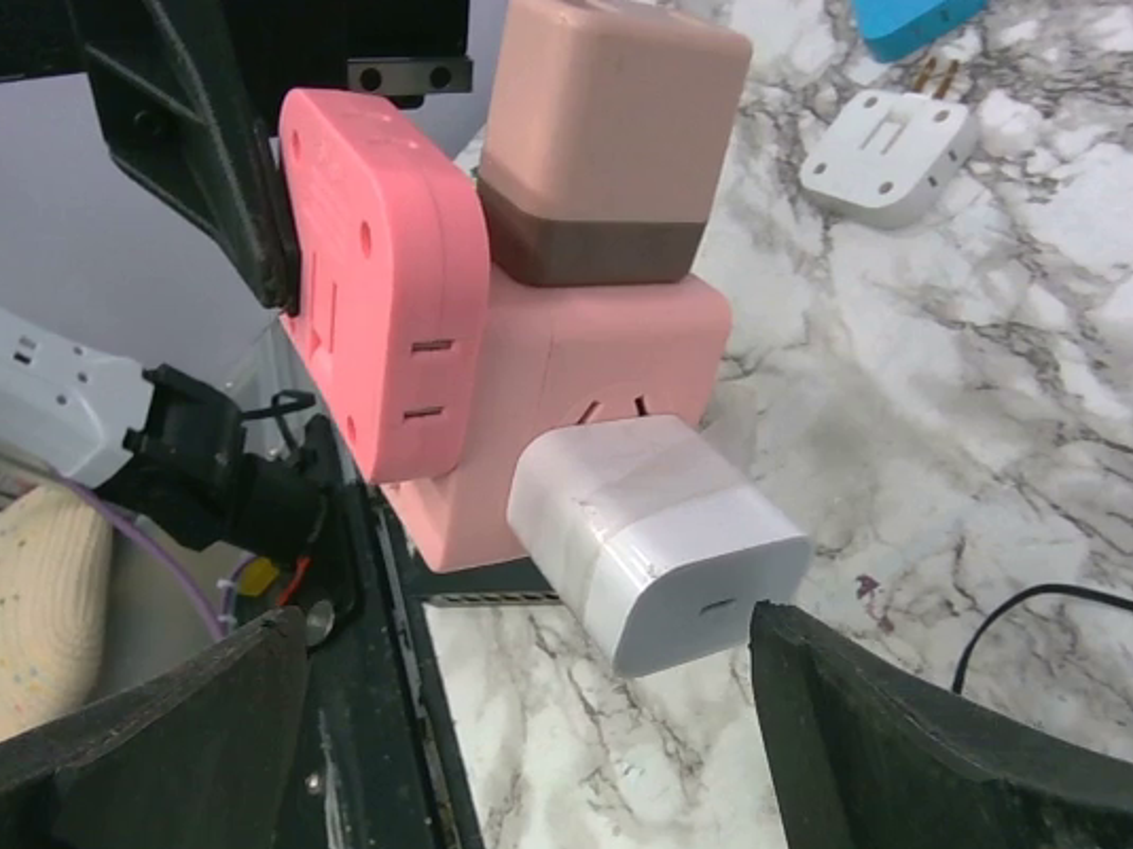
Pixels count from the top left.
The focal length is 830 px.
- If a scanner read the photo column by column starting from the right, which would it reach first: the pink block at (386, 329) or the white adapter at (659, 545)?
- The white adapter
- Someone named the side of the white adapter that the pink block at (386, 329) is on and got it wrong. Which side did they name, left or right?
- Right
